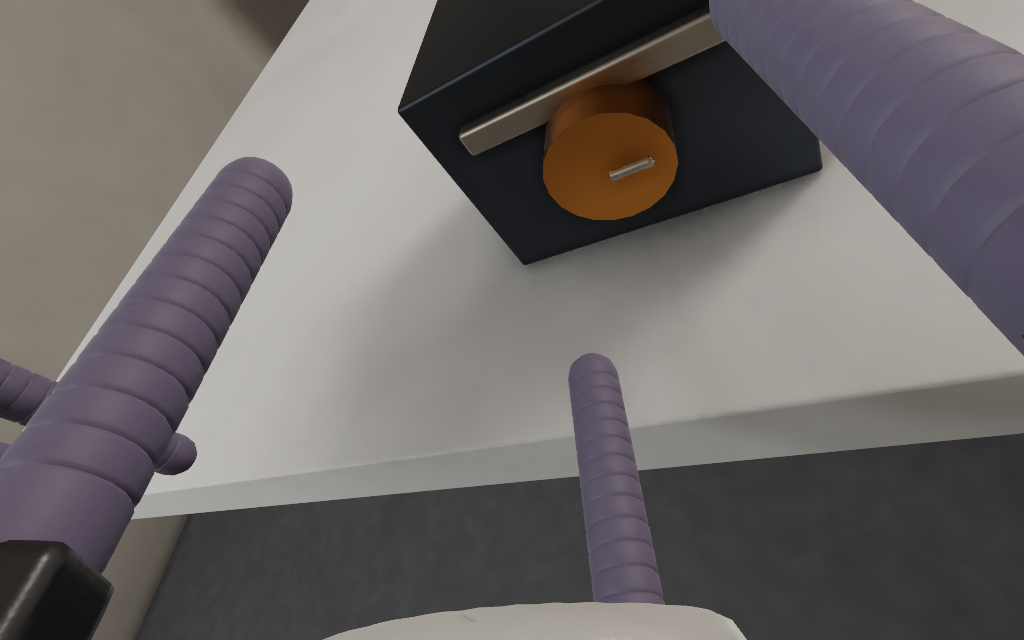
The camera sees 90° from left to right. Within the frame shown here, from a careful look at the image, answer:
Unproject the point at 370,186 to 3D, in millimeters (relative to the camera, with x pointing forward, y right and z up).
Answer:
(461, -127, 119)

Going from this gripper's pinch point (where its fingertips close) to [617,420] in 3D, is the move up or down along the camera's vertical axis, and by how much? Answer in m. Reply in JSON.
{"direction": "down", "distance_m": 0.060}

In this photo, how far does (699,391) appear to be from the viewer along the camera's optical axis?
0.20 m

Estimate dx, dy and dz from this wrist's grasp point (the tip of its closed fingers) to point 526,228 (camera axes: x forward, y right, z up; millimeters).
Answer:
(129, 4, 18)

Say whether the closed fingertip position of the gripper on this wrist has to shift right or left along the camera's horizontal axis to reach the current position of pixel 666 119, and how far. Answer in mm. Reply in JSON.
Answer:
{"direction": "right", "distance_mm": 54}

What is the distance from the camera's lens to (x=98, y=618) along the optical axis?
0.218 feet

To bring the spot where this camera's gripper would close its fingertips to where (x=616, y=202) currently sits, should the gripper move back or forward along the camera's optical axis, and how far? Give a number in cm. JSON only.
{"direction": "forward", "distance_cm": 7.7}

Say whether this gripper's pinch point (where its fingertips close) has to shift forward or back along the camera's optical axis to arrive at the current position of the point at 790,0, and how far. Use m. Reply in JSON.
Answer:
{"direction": "back", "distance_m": 0.065}

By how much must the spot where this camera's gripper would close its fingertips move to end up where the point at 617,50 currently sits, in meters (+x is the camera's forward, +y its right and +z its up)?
(0.049, 0.035, 0.068)

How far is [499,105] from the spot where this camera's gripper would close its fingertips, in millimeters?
93

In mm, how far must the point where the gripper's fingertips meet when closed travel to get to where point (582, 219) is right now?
126

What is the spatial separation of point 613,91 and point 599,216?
51 millimetres

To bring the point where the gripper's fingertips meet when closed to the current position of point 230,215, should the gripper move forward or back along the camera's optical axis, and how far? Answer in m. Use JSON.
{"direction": "back", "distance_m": 0.033}

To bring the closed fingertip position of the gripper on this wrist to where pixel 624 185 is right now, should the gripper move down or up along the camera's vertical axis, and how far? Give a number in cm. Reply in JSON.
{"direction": "up", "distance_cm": 2.4}

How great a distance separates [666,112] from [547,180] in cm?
5.1

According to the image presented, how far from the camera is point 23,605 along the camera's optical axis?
0.178 ft

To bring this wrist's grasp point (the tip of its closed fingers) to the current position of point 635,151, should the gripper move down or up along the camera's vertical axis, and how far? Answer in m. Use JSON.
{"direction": "up", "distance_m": 0.033}

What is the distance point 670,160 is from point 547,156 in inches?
1.83

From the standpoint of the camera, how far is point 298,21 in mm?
1132

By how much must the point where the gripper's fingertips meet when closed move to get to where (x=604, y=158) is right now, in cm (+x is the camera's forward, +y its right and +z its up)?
(6.0, 3.2, 3.2)
